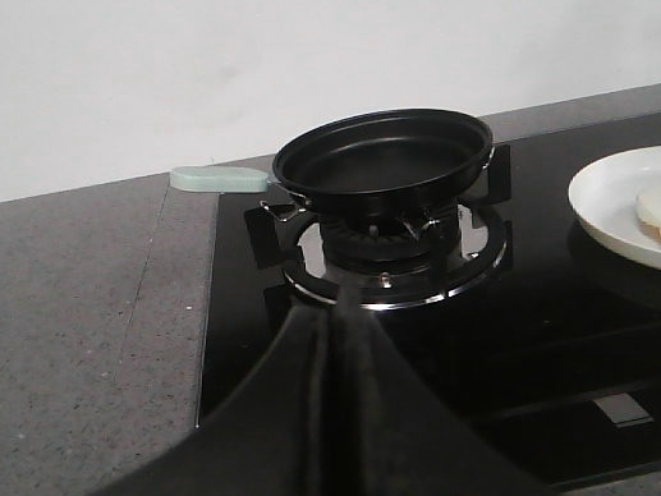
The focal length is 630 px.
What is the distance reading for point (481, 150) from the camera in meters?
0.436

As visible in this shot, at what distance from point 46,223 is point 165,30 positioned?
0.239m

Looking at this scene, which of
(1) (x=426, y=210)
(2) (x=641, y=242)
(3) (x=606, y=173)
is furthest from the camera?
(3) (x=606, y=173)

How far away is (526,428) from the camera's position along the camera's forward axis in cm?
33.2

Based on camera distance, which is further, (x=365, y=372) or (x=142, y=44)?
(x=142, y=44)

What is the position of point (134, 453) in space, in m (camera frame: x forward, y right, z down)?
(0.366, -0.110, 0.115)

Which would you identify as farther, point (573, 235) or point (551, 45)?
point (551, 45)

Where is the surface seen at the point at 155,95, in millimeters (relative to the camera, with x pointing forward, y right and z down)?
(695, -195, -170)

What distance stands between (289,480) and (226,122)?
689 mm

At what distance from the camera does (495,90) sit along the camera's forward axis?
2.450ft

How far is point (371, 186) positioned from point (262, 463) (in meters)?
0.439

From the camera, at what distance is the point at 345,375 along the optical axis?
98 millimetres

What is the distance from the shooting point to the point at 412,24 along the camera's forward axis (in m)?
0.693

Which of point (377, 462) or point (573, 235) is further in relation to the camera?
point (573, 235)

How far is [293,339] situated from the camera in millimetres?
104

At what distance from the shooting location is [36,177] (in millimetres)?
723

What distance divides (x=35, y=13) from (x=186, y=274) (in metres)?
0.332

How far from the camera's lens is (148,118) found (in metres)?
0.707

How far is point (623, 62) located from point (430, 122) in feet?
1.231

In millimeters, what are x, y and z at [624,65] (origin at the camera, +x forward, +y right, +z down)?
(754, 359, -222)

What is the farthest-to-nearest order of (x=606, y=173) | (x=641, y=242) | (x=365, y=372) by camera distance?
(x=606, y=173) > (x=641, y=242) > (x=365, y=372)

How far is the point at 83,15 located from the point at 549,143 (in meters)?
0.502

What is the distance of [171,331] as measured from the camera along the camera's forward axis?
46.2 cm
